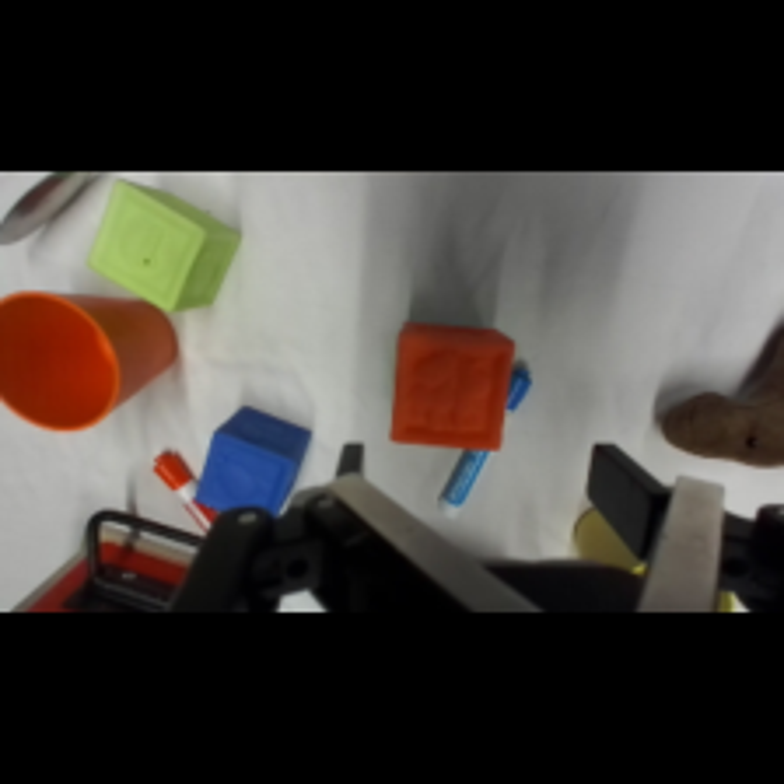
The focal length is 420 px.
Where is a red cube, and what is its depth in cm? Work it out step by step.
Pixel: (453, 383)
Edges: (396, 381), (504, 392)
Apparent span = √((504 − 396)² + (392 − 381)²) = 109 px
Physical span ≈ 5.7 cm
Distance = focal length × physical span / apparent span = 420 × 5.7 / 109 = 22.0 cm
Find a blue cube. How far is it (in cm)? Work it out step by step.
Pixel: (257, 460)
Edges: (210, 451), (293, 479)
Apparent span = √((293 − 210)² + (479 − 451)²) = 88 px
Physical span ≈ 5.6 cm
Distance = focal length × physical span / apparent span = 420 × 5.6 / 88 = 26.7 cm
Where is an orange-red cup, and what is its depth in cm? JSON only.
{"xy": [68, 362], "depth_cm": 27.5}
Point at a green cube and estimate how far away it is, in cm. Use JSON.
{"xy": [166, 250], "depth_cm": 24.1}
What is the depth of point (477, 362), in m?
0.218
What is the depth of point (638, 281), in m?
0.278
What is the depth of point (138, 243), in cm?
24.1
